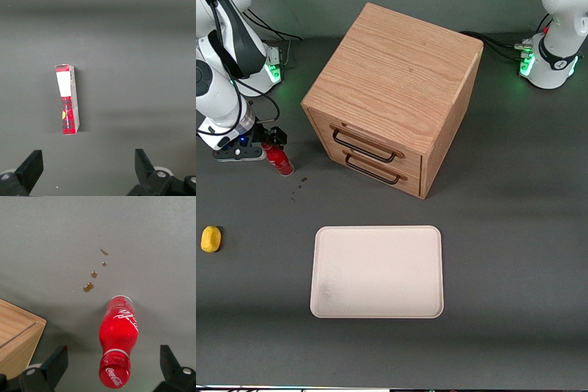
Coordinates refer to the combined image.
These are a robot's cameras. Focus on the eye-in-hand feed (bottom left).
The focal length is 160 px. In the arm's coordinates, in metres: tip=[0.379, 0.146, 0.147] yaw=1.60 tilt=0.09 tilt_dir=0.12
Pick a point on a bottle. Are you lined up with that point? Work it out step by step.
Bottle: pixel (119, 335)
Spot straight below the gripper: (112, 348)
Error right in the picture ≈ 0.007 m
Error up in the picture ≈ 0.002 m
Picture right, in the arm's axes = (cos(yaw), sin(yaw)) = (cos(1.60), sin(1.60)) = (-0.029, 1.000)
Picture up, in the arm's axes = (-sin(yaw), cos(yaw)) = (-1.000, -0.029)
Move = error right · picture right + error up · picture up = 0.007 · (-0.029, 1.000) + 0.002 · (-1.000, -0.029) = (-0.002, 0.007) m
Target = tip + move = (0.379, 0.146) + (-0.002, 0.007) = (0.377, 0.153) m
Length of the move = √((-0.002)² + 0.007²) = 0.007 m
Lined up (within 0.02 m)? 0.007 < 0.02, so yes
